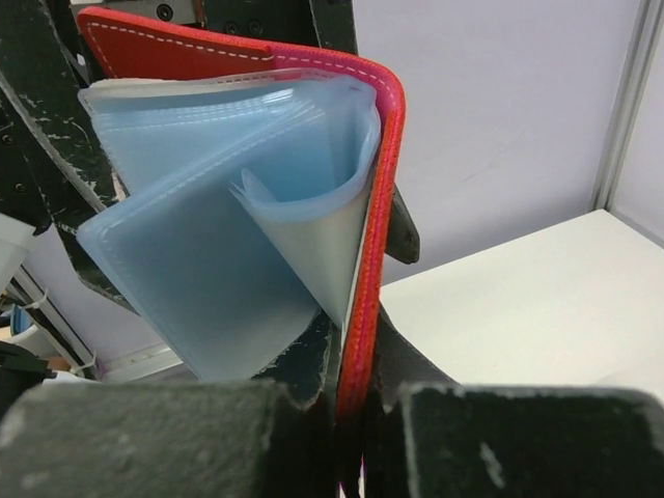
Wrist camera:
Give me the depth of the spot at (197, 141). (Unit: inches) Somewhere near 4.1 in.
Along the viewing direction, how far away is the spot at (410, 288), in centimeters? Somewhere near 79.2 cm.
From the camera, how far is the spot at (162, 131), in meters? The spot at (162, 131) sits about 0.109 m away.
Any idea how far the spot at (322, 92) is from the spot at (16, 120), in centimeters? Best guess: 11.3 cm.
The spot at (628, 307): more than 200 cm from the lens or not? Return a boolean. false
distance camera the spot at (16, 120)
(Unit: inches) Roughly 5.9 in.
